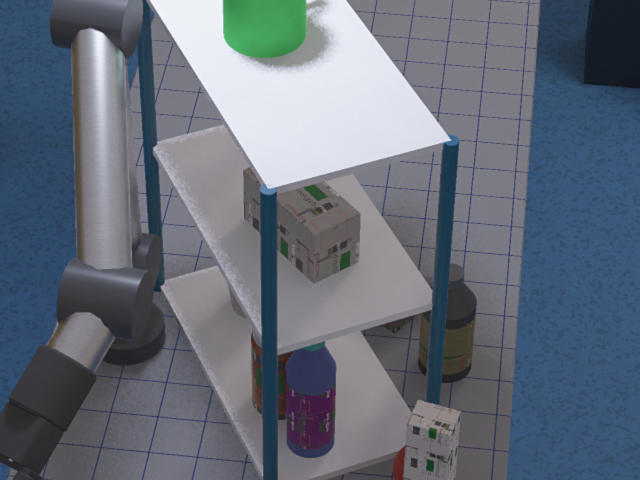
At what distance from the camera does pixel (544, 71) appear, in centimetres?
about 434 centimeters
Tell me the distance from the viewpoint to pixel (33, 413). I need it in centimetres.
about 193 centimeters
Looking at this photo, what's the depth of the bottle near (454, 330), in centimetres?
about 231 centimeters
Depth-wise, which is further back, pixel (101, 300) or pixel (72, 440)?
pixel (72, 440)
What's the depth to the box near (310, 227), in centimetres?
about 212 centimeters
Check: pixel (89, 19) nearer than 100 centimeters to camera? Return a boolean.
false
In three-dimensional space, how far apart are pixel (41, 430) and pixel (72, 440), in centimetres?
about 37 centimeters
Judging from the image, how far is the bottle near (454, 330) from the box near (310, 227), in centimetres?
about 28 centimeters
